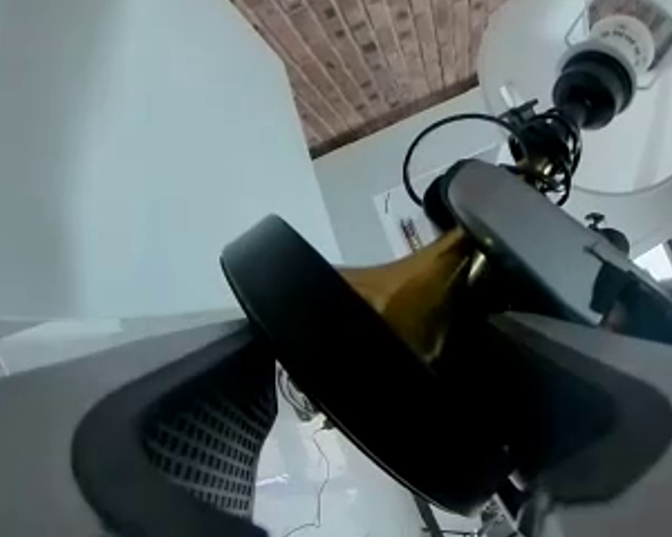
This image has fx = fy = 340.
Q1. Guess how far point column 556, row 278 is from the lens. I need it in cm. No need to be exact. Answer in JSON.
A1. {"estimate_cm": 10}

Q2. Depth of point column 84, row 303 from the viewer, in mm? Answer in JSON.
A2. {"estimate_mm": 229}

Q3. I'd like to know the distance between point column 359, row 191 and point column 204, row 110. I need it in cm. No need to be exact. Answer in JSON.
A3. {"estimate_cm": 86}

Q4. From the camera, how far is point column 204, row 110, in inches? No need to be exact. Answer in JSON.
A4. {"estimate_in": 16}

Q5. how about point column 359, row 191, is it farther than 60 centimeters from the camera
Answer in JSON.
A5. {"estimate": true}

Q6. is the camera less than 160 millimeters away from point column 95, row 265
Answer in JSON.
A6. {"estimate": false}

